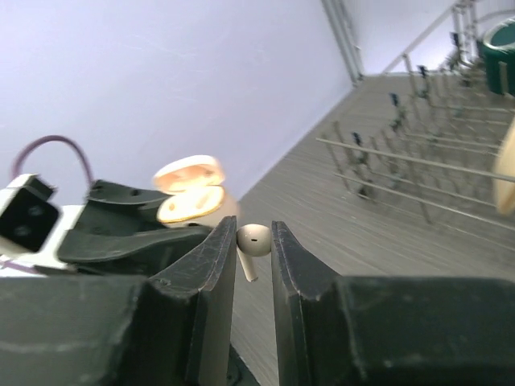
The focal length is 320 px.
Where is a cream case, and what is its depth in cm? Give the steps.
Position in the image: (201, 201)
Opposite edges: (191, 156), (199, 224)
Size in pixels = √((199 − 191)² + (224 − 156)²) = 68 px
Real size ≈ 4.4 cm
Depth = focal length × real size ÷ size in pixels = 320 × 4.4 ÷ 68 = 20.7 cm
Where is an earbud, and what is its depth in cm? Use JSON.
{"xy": [253, 236], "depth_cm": 14.7}
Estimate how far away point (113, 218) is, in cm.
25.6
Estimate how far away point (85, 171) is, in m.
0.625
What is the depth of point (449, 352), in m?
0.029
